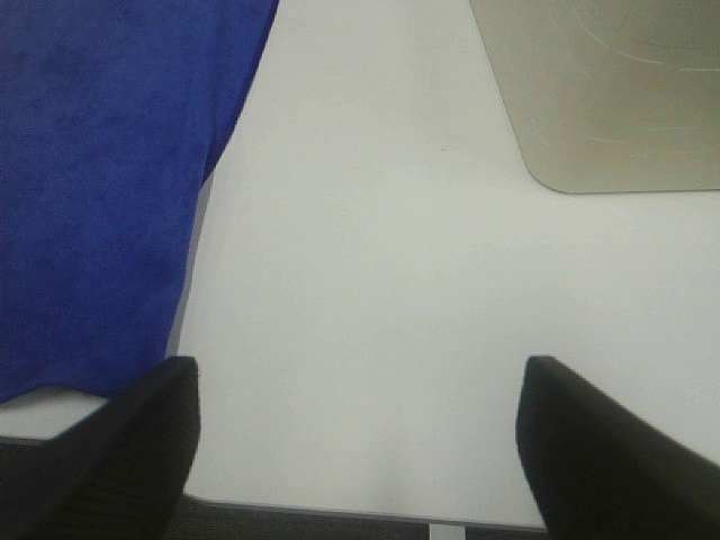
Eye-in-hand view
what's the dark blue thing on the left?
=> it looks like a piece of soft cloth, probably a towel.
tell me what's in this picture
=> a white tabletop with a blue cloth on the left, a beige or greyish flat-looking item at the top right, and two dark gripper fingers at the bottom.
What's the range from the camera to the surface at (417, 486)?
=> The surface at (417, 486) is at a depth of 31.2cm.
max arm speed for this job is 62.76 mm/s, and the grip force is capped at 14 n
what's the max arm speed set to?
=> 62.76 mm/s
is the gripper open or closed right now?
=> it's open
